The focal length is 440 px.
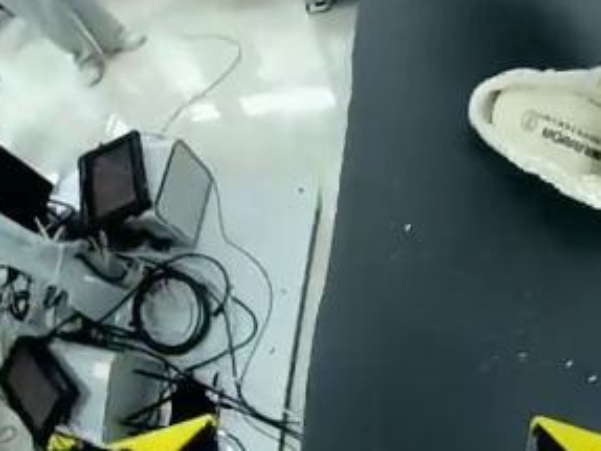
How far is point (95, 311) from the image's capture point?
1075 mm

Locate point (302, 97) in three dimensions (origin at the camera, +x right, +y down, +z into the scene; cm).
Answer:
(-0.1, -41.4, 139.0)

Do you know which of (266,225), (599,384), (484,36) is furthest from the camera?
(266,225)

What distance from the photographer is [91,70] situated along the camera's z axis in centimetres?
184.7

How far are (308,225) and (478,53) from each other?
2.504 ft

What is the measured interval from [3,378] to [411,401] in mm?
1094

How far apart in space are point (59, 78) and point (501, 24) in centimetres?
222.8

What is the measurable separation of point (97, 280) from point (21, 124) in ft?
4.817

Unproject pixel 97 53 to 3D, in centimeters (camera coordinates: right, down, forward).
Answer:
(-100.6, -83.1, 185.8)

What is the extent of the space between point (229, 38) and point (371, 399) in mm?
1651

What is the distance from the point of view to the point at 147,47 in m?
1.819

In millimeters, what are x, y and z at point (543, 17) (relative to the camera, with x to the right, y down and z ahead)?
(267, -246, 408)

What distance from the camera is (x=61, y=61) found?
6.723 ft

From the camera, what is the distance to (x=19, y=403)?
86.6 centimetres

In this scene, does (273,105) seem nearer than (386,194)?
No

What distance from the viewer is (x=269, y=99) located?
143.2cm

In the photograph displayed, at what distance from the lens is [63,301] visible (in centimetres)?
104.7

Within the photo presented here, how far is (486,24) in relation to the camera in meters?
0.423

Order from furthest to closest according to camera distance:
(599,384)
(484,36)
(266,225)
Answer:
(266,225) → (484,36) → (599,384)

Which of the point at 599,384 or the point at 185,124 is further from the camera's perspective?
the point at 185,124

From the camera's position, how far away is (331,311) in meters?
0.342

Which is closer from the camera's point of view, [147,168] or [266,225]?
[147,168]

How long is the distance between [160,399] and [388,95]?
920mm
